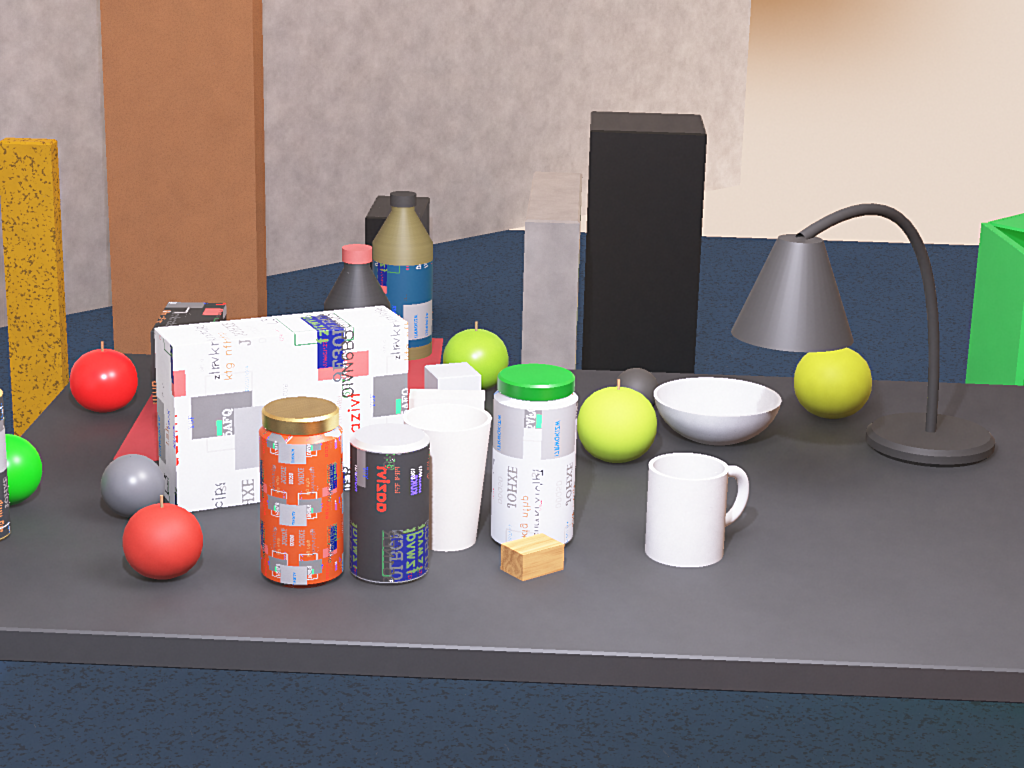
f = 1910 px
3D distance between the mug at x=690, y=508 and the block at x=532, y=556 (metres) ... 0.14
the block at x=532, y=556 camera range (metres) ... 1.59
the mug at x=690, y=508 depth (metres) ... 1.61
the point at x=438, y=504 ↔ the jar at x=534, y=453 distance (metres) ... 0.09
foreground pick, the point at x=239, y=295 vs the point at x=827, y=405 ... point at x=827, y=405
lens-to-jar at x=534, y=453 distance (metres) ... 1.61
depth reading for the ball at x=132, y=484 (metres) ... 1.67
